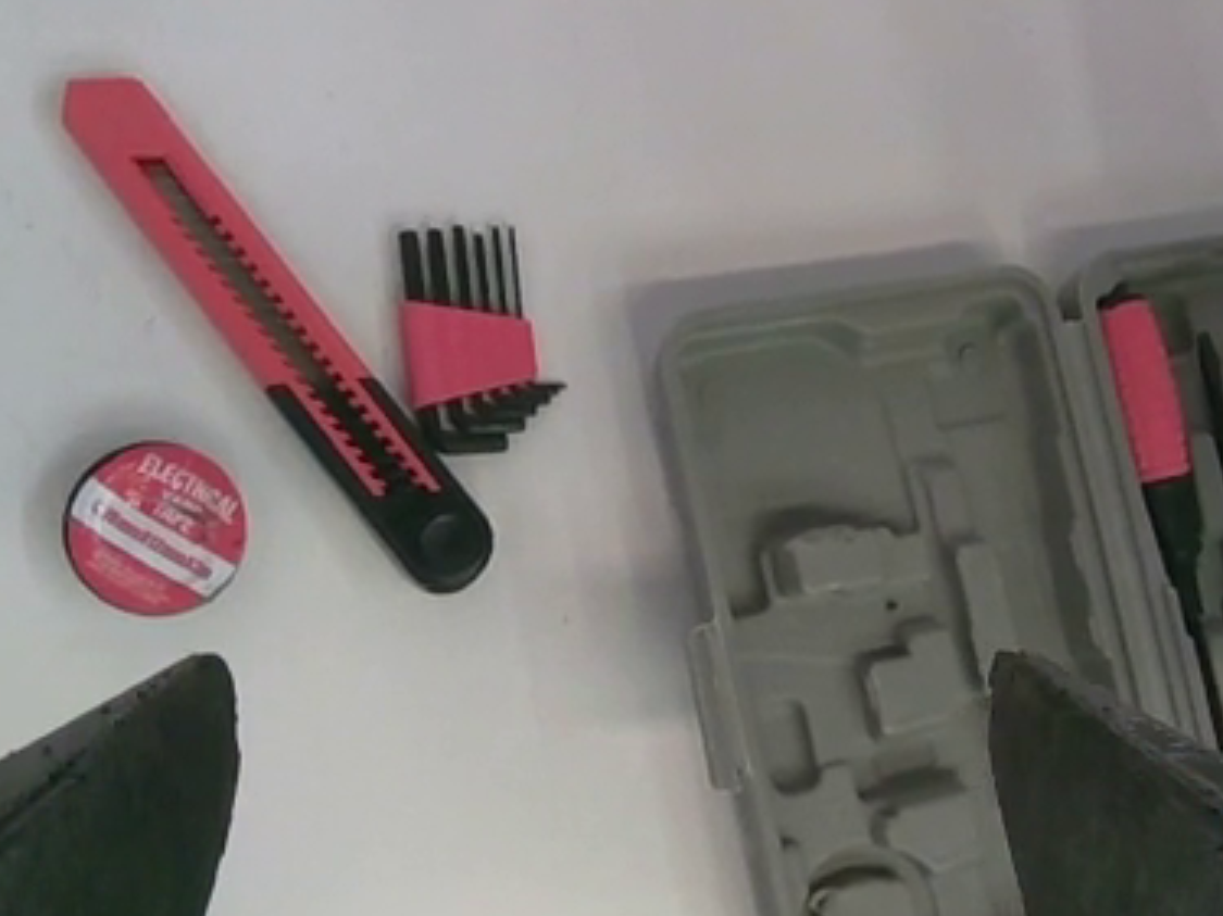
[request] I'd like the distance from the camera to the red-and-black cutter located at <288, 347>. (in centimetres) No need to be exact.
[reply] 32
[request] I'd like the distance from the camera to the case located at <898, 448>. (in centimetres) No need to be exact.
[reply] 36
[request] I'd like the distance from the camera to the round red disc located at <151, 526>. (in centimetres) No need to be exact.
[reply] 31
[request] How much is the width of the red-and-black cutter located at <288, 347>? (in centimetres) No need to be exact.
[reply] 2
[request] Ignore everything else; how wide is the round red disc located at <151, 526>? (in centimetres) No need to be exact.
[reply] 4
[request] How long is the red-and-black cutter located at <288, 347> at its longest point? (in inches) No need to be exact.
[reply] 6
